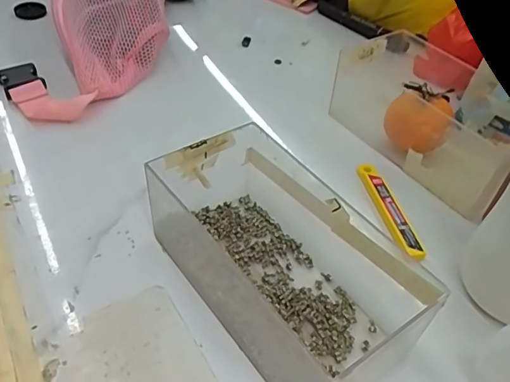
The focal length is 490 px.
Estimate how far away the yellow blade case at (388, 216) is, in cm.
39.7
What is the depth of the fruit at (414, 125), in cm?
43.9
